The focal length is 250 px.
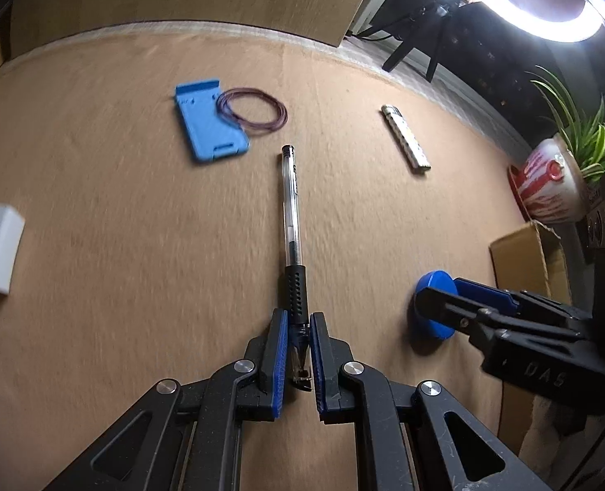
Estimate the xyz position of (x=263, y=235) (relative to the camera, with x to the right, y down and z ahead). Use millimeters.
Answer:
(-22, -6, 140)

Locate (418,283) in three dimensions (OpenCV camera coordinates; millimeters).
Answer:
(83, 27, 168)

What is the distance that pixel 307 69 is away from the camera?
216 mm

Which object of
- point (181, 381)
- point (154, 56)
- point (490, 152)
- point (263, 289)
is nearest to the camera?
point (181, 381)

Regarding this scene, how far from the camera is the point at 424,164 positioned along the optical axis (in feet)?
0.683

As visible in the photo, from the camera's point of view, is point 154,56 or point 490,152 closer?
point 154,56

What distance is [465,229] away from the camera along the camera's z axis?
217mm

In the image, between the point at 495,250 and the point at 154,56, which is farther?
the point at 495,250

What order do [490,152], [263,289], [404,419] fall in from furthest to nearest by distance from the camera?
[490,152]
[263,289]
[404,419]

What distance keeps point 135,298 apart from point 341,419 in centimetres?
10.6

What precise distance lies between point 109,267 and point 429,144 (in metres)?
0.311

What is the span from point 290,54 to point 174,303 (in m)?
0.265

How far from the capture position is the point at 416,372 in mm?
144

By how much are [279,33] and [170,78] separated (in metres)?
0.178

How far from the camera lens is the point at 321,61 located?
9.14 inches

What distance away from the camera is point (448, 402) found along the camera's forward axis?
0.055 m

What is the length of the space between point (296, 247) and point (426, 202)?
0.451ft

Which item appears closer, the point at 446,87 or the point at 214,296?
the point at 214,296

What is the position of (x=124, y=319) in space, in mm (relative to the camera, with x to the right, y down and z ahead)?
(-87, 36, 98)

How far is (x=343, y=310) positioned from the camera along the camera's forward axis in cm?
14.1

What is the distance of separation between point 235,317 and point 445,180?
0.791ft

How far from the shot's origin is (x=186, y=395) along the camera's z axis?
0.064m

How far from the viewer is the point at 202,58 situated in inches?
6.88
